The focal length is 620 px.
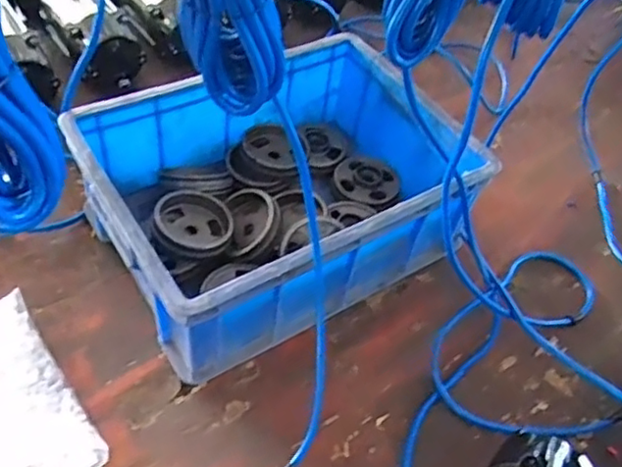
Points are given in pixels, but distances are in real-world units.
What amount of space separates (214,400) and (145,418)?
69mm

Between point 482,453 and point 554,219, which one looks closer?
point 482,453

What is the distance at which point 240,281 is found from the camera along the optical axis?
0.551m

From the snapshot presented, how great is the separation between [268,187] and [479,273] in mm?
278

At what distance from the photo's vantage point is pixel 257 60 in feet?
1.194

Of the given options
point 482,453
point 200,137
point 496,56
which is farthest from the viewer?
point 496,56

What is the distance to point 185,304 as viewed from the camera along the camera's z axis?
531 millimetres

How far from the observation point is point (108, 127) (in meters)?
0.704

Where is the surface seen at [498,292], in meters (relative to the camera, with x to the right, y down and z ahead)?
(0.212, 0.067, 0.699)

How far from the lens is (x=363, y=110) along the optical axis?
871 millimetres

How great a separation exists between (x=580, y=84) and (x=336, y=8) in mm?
423

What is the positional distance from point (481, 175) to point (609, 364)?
0.266 meters

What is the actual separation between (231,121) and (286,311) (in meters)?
0.291

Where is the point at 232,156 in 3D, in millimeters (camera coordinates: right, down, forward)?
(-102, -99, 796)

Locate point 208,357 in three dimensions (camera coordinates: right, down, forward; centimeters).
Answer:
(-10.4, 12.6, 62.7)

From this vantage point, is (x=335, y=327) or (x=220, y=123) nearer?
(x=335, y=327)

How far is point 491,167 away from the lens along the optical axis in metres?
0.694

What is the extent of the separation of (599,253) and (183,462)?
23.19 inches

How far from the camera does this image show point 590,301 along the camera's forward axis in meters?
0.764

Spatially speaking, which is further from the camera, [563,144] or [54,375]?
[563,144]

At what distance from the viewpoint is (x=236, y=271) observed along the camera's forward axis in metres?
0.708

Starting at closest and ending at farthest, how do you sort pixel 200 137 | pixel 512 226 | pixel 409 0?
pixel 409 0 → pixel 200 137 → pixel 512 226

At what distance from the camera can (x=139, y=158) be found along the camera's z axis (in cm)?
75.3
